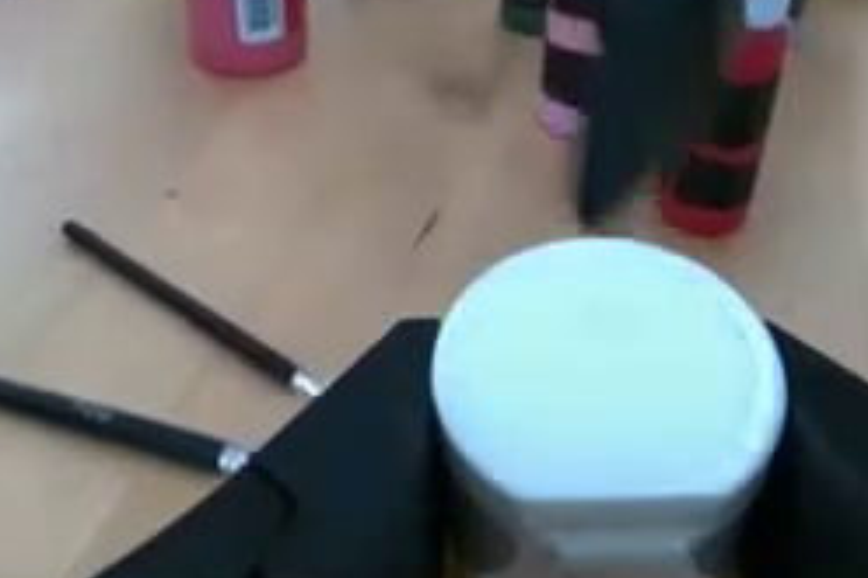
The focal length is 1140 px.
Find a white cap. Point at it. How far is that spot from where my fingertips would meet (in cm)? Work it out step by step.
Where the fingertips would meet: pixel (599, 371), depth ≈ 10.9 cm
White cap: pixel (607, 362), depth ≈ 8.9 cm
Ahead = object depth - fingertip depth = 8.9 - 10.9 = -2.0 cm
Right of the fingertips ≈ -0.1 cm
Down from the fingertips ≈ -0.4 cm
Total distance = sqrt(ahead^2 + right^2 + down^2) = sqrt((-2.0)^2 + (-0.1)^2 + (-0.4)^2) = 2.0 cm
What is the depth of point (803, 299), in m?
0.36
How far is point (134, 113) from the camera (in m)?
0.43
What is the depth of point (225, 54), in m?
0.45
